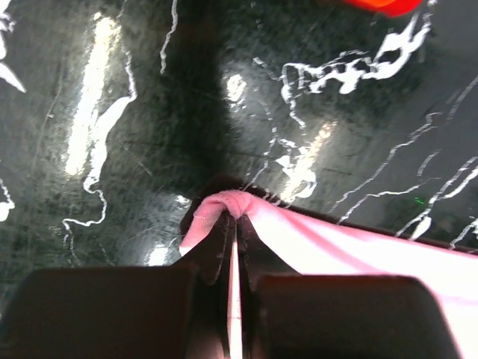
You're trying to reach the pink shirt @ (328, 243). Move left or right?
Right

